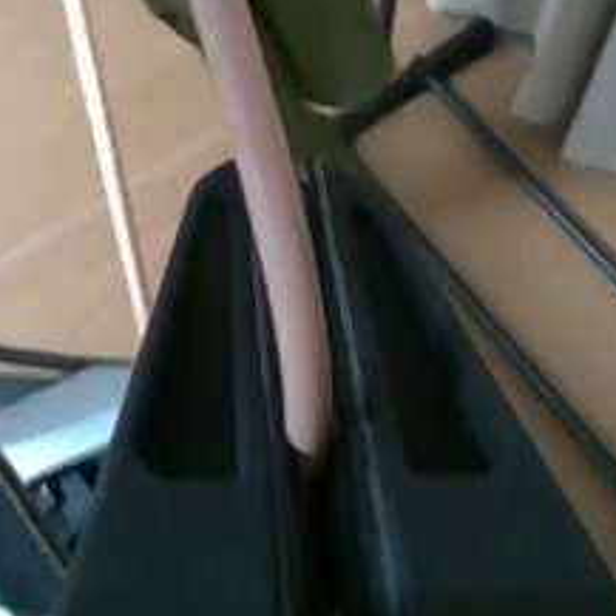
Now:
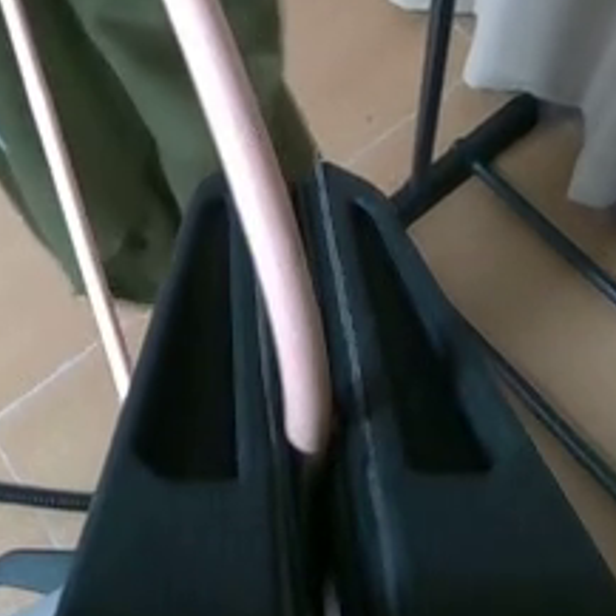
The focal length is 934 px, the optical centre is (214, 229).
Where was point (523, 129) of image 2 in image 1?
[480, 52]
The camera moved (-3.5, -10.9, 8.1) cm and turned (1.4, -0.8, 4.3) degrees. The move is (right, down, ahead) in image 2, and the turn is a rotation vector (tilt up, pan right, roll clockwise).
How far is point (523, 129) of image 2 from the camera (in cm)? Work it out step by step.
Same point in image 1: (480, 52)
Lens distortion: small
With the camera's turn undone = (480, 52) rotated by (-1.4, 0.8, -4.3) degrees = (480, 55)
Disparity in y = 55 - 129 = -74 px
Pixels from centre = 55 - 229 = -174 px
Depth = (focal length * move down - pixels from centre * move ahead) / disparity = (934 * (-10.9) - (-174) * 8.1) / (-74) = (-10180.6 - (-1409.4)) / (-74) = -8771.2 / (-74) = 118.5 cm
